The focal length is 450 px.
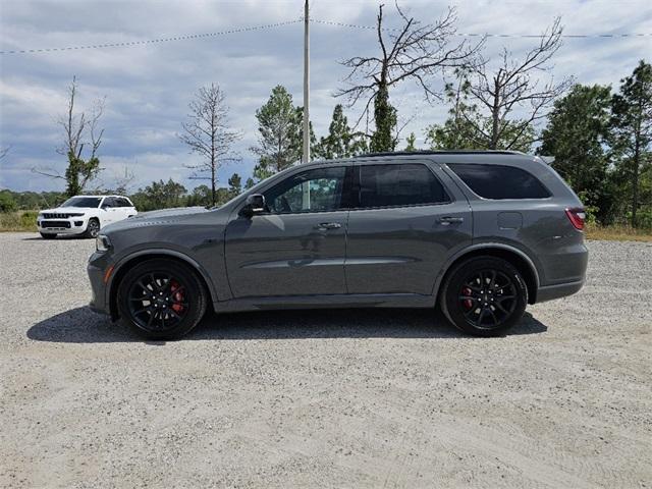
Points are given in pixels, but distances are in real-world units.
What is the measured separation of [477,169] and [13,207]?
52.5 metres

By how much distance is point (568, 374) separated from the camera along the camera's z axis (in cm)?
339

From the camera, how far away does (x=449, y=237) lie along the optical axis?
4336 millimetres

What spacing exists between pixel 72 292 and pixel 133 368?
3.65m

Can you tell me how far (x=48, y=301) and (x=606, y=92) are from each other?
1788 inches

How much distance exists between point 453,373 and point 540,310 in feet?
8.07

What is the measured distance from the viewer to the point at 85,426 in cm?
272

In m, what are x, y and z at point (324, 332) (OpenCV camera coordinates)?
(-0.02, 0.88, 4.47)

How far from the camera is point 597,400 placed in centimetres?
297

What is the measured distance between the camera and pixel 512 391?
3.11m

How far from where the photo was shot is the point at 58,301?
239 inches

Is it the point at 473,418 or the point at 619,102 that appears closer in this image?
the point at 473,418

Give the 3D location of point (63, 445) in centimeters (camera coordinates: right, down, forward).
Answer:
(-147, 113, 252)

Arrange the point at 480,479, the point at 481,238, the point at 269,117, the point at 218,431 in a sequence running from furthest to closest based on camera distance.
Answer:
the point at 269,117, the point at 481,238, the point at 218,431, the point at 480,479

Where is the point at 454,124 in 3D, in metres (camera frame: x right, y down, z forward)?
(7.14, -6.63, 24.84)

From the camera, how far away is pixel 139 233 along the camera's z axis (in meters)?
4.37

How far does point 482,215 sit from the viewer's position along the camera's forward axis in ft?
14.3

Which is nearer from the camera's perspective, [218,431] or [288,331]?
[218,431]

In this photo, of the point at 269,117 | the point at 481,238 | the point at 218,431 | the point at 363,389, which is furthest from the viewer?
the point at 269,117

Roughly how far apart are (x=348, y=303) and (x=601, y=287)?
168 inches

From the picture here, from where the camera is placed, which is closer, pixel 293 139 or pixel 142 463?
pixel 142 463

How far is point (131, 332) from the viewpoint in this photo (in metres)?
4.61

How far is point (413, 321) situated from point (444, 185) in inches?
58.7
